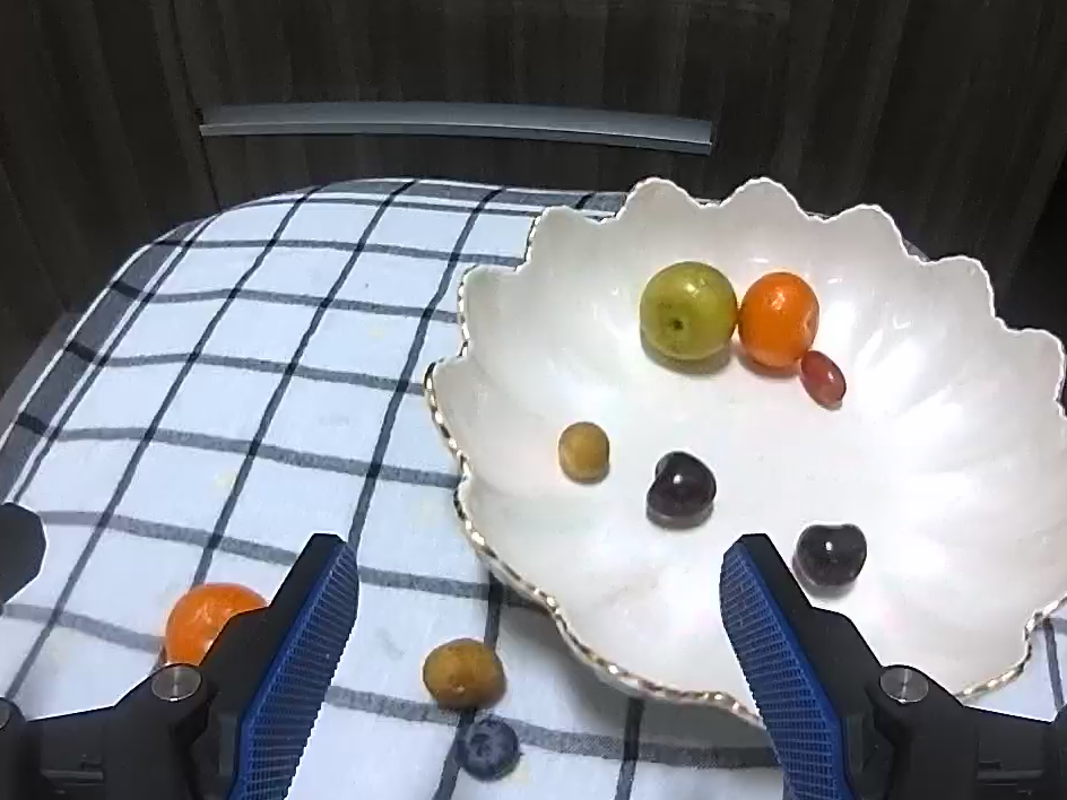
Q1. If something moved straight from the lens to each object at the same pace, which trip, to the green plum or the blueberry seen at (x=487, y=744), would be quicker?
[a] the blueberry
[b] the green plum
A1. [a]

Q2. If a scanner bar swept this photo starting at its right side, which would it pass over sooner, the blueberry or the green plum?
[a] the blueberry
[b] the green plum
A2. [b]

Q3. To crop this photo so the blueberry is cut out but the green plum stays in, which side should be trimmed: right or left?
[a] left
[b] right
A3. [a]

